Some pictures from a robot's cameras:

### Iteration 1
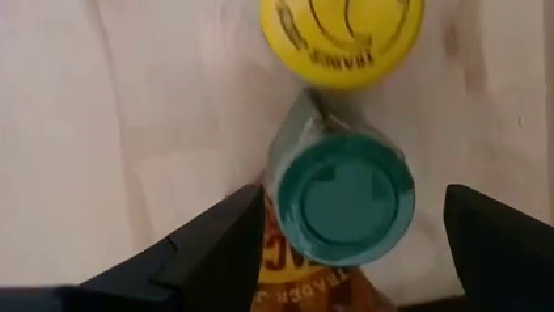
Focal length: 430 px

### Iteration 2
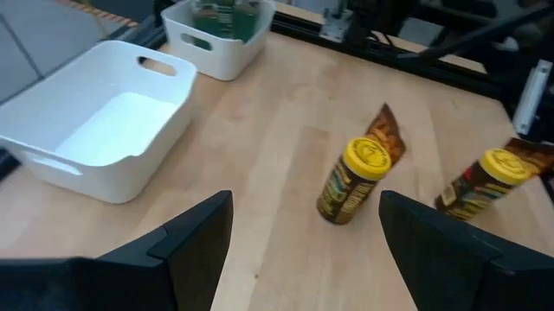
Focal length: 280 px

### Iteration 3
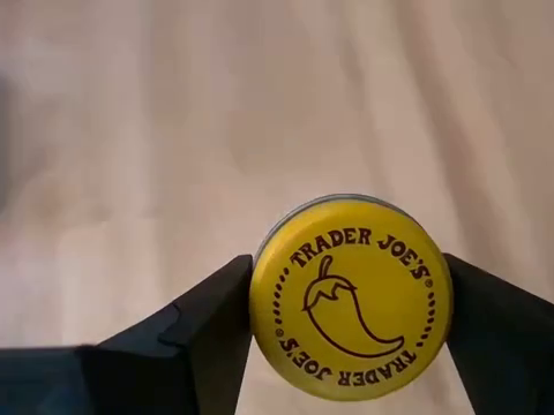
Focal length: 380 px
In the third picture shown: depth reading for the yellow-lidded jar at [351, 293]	8.2 centimeters
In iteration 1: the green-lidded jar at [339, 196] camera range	12.8 centimeters
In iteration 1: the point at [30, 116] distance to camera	23.4 centimeters
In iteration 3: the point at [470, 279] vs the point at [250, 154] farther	The point at [250, 154]
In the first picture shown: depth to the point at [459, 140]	23.6 centimeters
